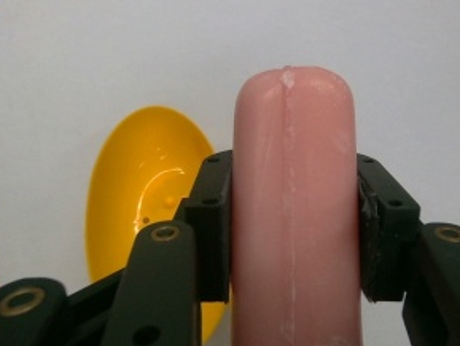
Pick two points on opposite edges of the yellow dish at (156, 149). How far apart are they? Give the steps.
Physical size ≈ 8.8 cm
Edge pixels: (86, 259), (182, 115)
Size in the image = √((182 − 86)² + (259 − 115)²) = 173 px
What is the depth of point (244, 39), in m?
0.276
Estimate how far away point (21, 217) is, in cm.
22.3
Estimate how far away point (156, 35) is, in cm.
27.3
